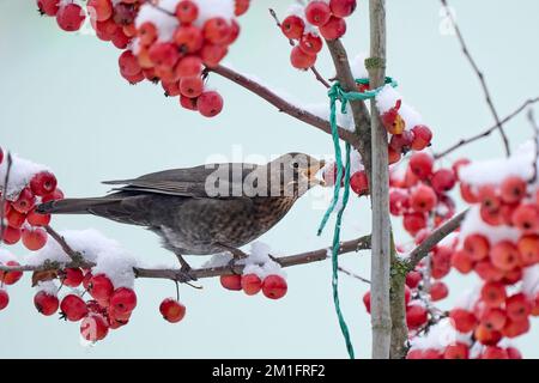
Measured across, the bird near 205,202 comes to 8.7 centimetres.
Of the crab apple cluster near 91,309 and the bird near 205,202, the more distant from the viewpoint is the bird.
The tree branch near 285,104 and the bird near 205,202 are 37.5 centimetres apart.
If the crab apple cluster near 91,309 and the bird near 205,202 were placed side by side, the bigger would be the bird.
